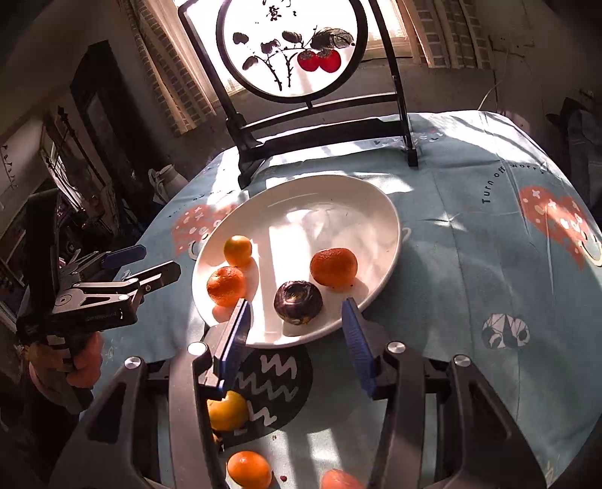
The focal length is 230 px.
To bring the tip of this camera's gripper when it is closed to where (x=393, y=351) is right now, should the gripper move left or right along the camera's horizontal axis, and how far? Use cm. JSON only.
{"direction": "right", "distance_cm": 3.4}

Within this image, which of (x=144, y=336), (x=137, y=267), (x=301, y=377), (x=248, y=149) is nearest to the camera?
(x=301, y=377)

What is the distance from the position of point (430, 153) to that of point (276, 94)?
31.4cm

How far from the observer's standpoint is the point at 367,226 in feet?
0.877

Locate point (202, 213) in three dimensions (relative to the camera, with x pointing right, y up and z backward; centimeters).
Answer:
(-19.3, 6.4, -43.8)

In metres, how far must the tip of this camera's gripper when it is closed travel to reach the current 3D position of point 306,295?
0.076

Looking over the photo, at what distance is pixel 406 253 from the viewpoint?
0.230m

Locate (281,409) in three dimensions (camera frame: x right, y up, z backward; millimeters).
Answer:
(-15, -144, -165)

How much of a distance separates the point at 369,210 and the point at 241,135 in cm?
34.6

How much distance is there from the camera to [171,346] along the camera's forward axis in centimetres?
24.8

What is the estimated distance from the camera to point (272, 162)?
51.2 cm

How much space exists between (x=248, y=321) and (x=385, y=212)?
20.0 cm

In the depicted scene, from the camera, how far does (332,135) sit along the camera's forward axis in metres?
0.416

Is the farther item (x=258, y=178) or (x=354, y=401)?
(x=258, y=178)

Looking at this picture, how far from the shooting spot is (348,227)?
0.918ft

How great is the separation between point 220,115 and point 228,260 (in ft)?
3.654

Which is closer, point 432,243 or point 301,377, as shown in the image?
point 301,377

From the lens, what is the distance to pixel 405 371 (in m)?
0.063

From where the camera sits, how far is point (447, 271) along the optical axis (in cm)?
19.2

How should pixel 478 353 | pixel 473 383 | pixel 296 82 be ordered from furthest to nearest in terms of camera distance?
pixel 296 82 → pixel 478 353 → pixel 473 383

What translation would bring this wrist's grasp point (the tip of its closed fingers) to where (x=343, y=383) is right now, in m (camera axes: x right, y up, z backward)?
(0.036, -0.078, -0.036)

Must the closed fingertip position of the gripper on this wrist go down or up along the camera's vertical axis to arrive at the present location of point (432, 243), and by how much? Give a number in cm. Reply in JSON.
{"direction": "up", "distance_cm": 3.9}

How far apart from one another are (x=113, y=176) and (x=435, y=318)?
2.158 meters

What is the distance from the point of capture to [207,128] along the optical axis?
1.141 metres

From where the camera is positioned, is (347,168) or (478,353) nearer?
(478,353)

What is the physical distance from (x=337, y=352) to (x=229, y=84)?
121.4 centimetres

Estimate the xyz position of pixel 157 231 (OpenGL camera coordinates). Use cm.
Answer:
(-32.2, 3.1, -46.1)
